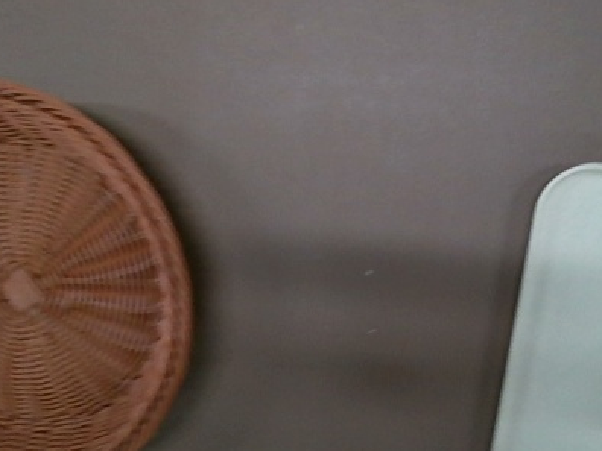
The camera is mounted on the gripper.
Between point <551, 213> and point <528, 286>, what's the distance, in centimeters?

5.1

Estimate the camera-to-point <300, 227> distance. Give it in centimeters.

42.2

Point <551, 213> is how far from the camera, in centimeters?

39.0

